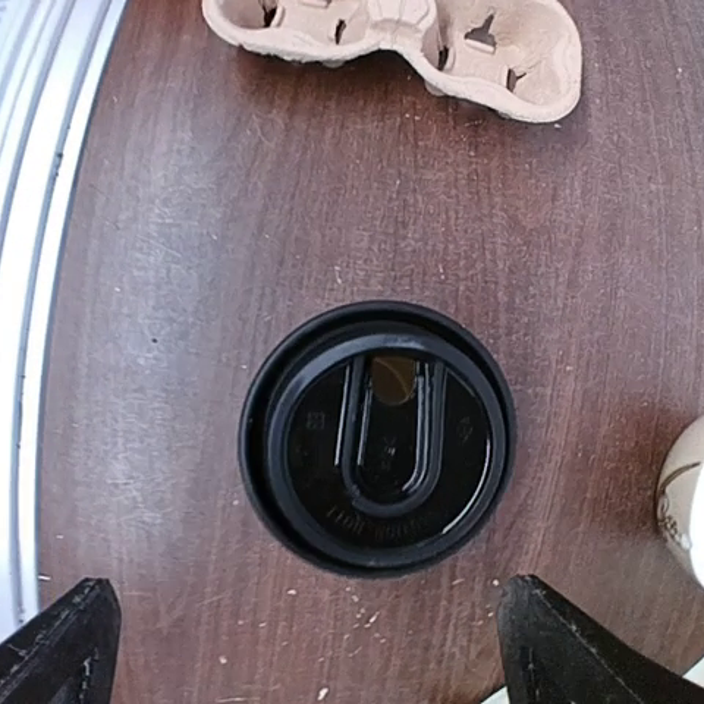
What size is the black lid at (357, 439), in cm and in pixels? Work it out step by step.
Physical span ~ 8.4 cm
Edge pixels: (239, 439), (514, 439)
Span in the image = 514 - 239 = 275 px
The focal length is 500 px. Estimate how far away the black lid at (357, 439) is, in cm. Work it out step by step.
Distance from the camera = focal length * physical span / span in the image = 500 * 8.4 / 275 = 15.3 cm
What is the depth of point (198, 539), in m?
0.256
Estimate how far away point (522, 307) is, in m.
0.260
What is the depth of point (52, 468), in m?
0.257
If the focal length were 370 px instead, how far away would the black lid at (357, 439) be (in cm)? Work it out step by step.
Distance from the camera = focal length * physical span / span in the image = 370 * 8.4 / 275 = 11.3 cm
